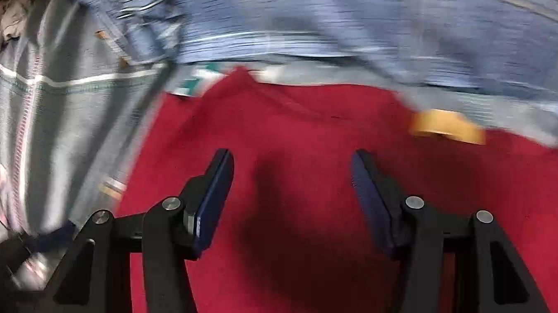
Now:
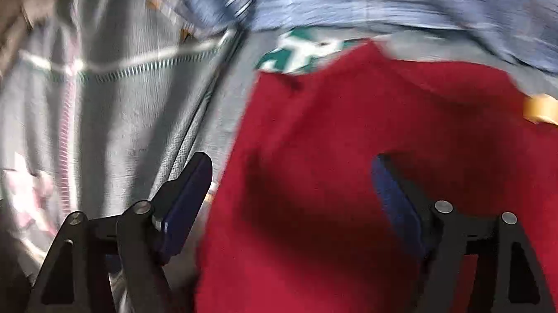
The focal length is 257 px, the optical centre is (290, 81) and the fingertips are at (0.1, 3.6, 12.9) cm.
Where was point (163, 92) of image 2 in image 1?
[101, 110]
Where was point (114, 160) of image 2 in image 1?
[58, 162]
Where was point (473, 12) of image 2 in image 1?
[357, 38]
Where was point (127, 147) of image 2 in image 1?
[68, 152]
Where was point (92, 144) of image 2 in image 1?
[41, 146]
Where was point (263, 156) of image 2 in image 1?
[160, 165]
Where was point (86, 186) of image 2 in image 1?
[33, 181]
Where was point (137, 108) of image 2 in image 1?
[80, 121]
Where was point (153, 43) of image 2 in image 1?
[98, 68]
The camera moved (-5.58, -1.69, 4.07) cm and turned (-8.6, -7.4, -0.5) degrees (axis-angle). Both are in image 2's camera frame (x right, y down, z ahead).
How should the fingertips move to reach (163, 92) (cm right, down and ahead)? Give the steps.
In image 1: (101, 110)
Lens distortion: too large to triangulate
Depth ≈ 15.9 cm
Right of the camera ≈ -8.6 cm
Down from the camera ≈ 0.8 cm
Offset = (right, down, depth) - fingertips = (-8.6, 0.8, 15.9) - (0.1, 3.6, 12.9) = (-8.7, -2.8, 3.0) cm
Between the fingers? no
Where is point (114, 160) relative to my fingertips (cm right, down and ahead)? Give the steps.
In image 1: (58, 162)
Lens distortion: too large to triangulate
Depth ≈ 13.4 cm
Right of the camera ≈ -11.6 cm
Down from the camera ≈ 5.2 cm
Offset = (right, down, depth) - fingertips = (-11.6, 5.2, 13.4) - (0.1, 3.6, 12.9) = (-11.7, 1.6, 0.5) cm
Between the fingers? no
